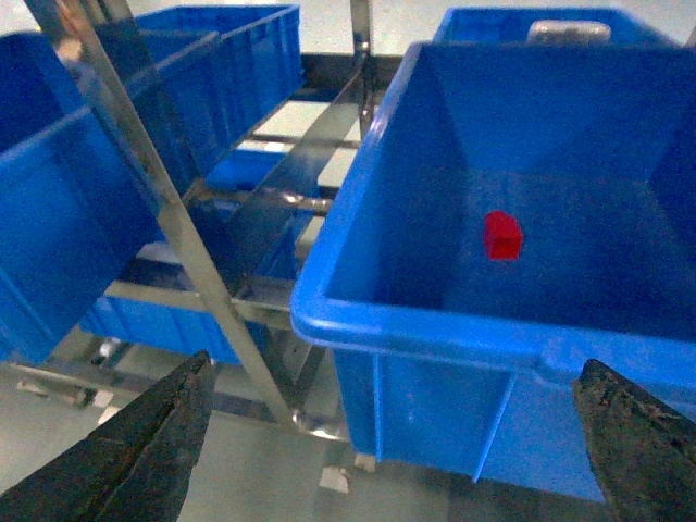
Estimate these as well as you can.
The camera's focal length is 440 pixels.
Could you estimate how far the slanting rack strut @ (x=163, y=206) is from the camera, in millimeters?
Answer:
approximately 362 mm
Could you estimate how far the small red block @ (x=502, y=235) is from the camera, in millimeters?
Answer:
approximately 465 mm
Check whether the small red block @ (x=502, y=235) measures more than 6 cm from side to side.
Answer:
nope
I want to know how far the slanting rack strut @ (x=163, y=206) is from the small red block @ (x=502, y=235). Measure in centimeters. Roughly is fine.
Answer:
approximately 34 cm
